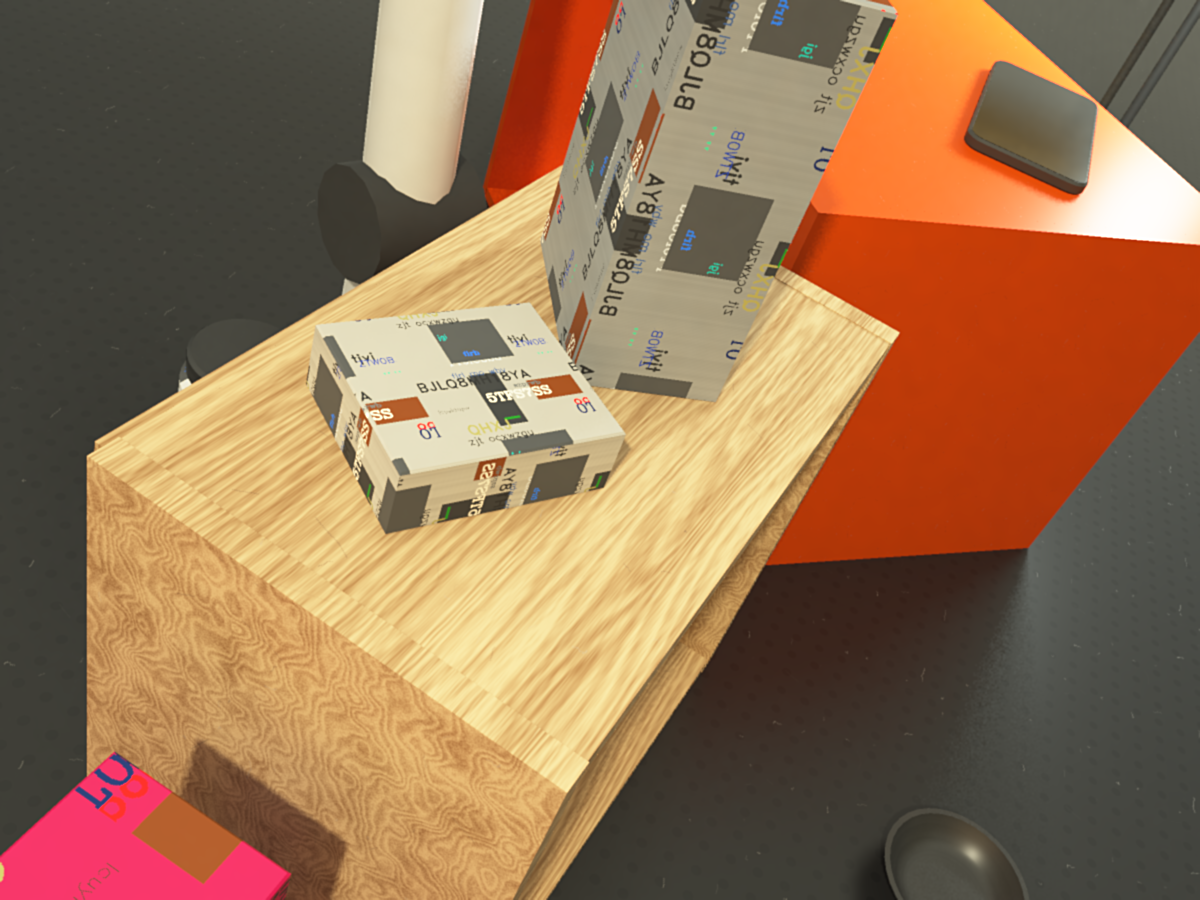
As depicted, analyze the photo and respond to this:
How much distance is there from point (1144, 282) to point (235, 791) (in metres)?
0.568

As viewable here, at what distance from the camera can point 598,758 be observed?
616mm

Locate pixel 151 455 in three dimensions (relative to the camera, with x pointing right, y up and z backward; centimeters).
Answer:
(-13.7, -0.2, -35.8)

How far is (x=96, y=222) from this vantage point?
0.835 m

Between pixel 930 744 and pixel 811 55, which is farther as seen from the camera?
pixel 930 744

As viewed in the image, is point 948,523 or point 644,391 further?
point 948,523

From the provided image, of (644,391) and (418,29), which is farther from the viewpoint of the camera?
(418,29)

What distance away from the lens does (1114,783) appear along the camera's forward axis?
0.726 meters

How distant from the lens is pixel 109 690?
0.419 metres

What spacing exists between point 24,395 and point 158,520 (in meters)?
0.413

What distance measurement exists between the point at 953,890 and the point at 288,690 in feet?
1.400

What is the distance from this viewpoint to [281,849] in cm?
41.4

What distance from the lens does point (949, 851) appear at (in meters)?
0.646

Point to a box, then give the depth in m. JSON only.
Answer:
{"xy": [459, 413], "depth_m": 0.371}

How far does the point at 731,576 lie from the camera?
0.646m

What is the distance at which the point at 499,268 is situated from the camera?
1.590 feet

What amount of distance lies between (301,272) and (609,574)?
55.9 cm

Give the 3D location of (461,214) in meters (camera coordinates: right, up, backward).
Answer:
(-0.081, 0.137, -0.680)
